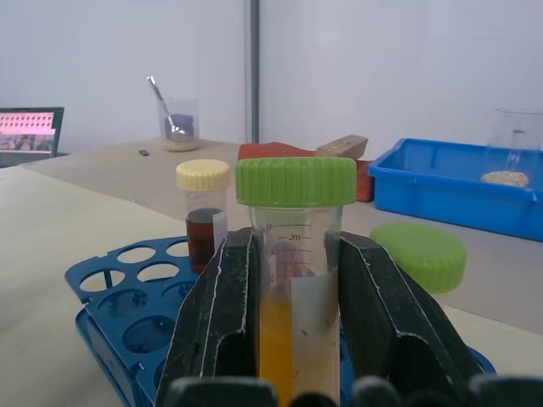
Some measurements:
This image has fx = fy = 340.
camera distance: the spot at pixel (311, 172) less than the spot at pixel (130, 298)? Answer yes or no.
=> Yes.
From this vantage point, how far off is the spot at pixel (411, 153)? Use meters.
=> 0.620 m.
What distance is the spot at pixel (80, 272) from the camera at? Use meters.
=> 0.222 m.
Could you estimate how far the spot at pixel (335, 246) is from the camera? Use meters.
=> 0.089 m.
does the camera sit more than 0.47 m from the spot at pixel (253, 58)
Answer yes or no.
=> Yes.
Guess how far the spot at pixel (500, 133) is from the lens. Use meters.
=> 0.469 m.
